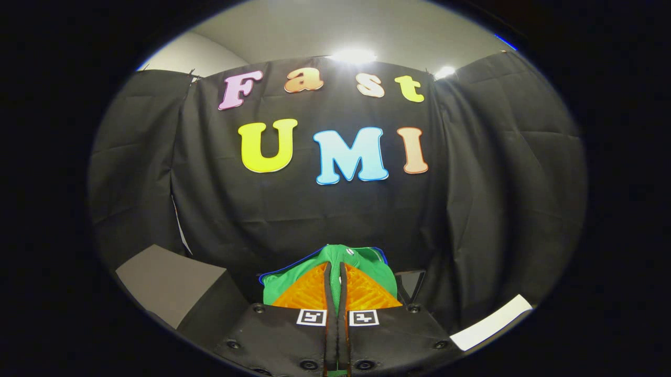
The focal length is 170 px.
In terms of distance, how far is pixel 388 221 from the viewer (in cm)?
87.3

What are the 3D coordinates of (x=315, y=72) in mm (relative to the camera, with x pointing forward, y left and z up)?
(757, 140, 843)

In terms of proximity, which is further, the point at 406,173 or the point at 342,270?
the point at 406,173

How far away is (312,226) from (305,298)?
771 mm

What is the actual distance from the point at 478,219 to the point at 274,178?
3.430 feet

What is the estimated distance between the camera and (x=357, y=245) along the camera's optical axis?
86.6 cm

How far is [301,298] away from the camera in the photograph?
0.265ft

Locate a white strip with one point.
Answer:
(489, 322)

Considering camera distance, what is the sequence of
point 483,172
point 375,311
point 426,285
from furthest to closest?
point 426,285, point 483,172, point 375,311

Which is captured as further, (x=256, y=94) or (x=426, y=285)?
(x=426, y=285)

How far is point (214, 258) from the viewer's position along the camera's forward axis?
0.759m

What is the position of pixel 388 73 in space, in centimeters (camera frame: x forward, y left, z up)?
(80.0, -32.0, 91.0)

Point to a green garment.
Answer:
(367, 262)

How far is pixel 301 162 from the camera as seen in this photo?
2.686ft

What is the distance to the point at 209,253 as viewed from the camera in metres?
0.748

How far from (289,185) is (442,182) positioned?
2.695 feet

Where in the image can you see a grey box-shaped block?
[168, 283]

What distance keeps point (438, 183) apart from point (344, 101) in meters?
0.732

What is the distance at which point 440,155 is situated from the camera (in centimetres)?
84.5

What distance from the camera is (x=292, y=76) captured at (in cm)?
74.3
